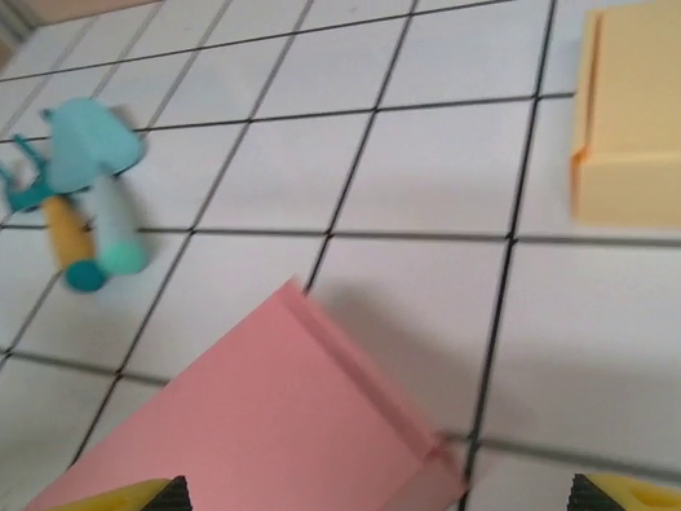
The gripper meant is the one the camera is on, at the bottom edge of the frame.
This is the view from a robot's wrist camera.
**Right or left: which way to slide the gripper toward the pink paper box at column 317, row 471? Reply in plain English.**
For alignment with the pink paper box at column 317, row 471, the direction of travel is left.

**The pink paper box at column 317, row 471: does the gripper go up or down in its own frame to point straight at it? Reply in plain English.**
To aim directly at the pink paper box at column 317, row 471, the end effector must shift, in its own frame, down.

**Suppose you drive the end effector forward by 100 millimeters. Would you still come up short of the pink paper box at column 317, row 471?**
no

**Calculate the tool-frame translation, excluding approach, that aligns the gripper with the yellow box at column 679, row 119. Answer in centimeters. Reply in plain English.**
In the gripper's frame, pointing the fingers straight at the yellow box at column 679, row 119 calls for a shift of 12.0 centimeters to the right and 5.3 centimeters up.

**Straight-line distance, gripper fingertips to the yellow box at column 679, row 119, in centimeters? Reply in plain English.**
From the end effector fingertips to the yellow box at column 679, row 119 it is 19.5 centimeters.

